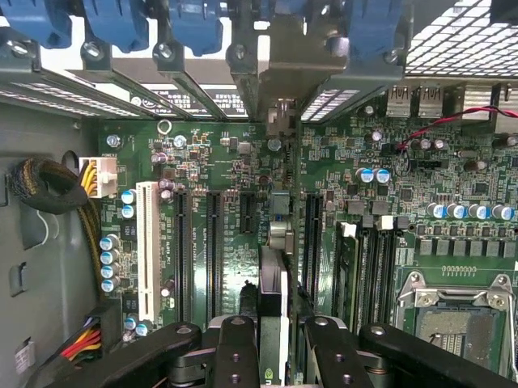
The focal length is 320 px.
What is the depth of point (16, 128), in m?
0.142
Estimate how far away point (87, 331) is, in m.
0.181
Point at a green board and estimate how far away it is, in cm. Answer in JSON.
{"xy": [218, 153], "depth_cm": 19.7}
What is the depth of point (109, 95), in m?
0.127
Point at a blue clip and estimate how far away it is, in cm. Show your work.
Pixel: (194, 24)
Edges: (171, 28), (222, 28)
Apparent span = 222 - 171 = 51 px
True span ≈ 1.2 cm
Depth = focal length * true span / apparent span = 320 * 1.2 / 51 = 7.5 cm
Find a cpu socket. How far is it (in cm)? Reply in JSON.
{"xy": [461, 323], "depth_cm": 20.4}
